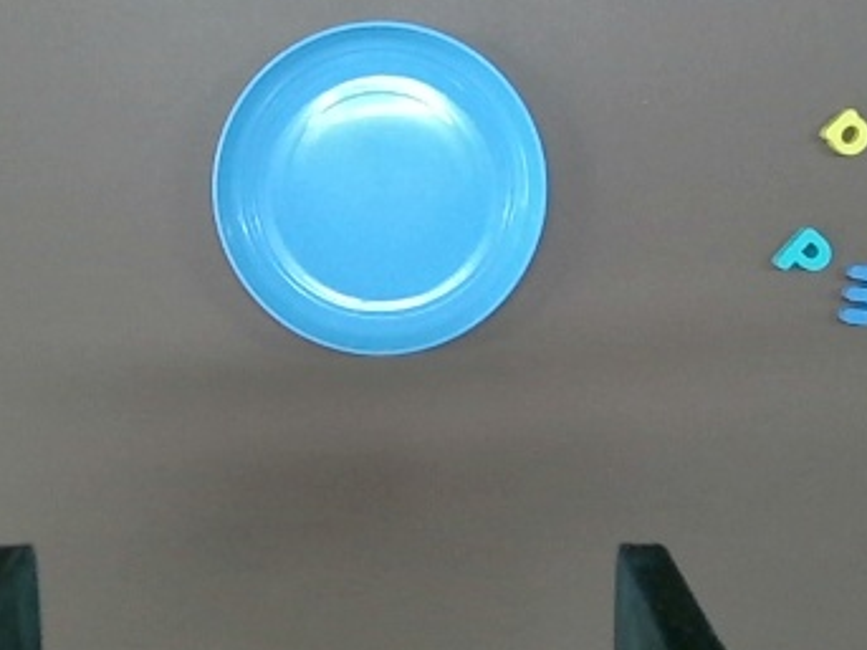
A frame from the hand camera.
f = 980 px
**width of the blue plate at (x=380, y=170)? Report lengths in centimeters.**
I'd put it at 19.4cm.

